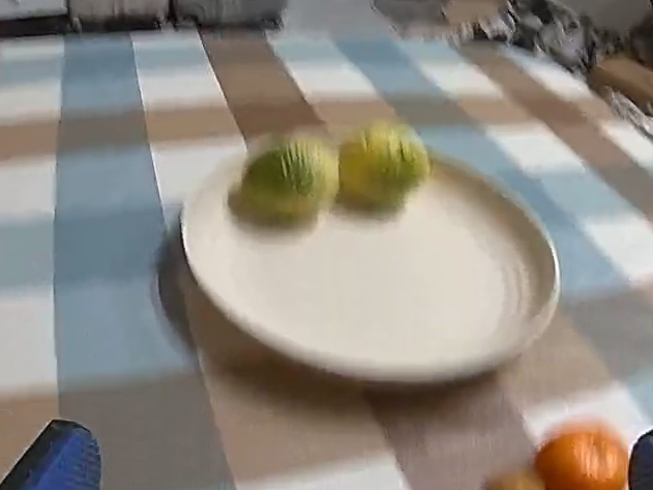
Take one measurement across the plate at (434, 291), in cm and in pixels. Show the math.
True size ≈ 19.4 cm
Edge pixels: (192, 271), (558, 267)
Size in the image = √((558 - 192)² + (271 - 267)²) = 366 px
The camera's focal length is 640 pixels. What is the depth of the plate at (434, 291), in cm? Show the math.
Depth = focal length × true size / size in the image = 640 × 19.4 / 366 = 33.9 cm
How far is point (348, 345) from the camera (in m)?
0.308
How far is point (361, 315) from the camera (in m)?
0.327
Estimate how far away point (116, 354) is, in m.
0.283
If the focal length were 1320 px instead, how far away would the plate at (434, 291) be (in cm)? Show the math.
Depth = focal length × true size / size in the image = 1320 × 19.4 / 366 = 70.0 cm
